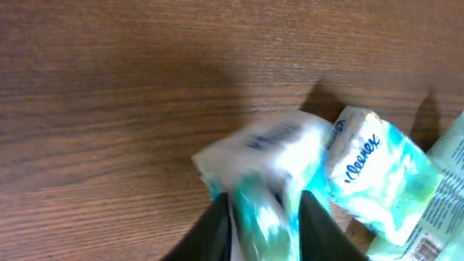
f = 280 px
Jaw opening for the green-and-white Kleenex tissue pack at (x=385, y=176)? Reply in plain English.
The green-and-white Kleenex tissue pack at (x=385, y=176): about 5.3 cm.
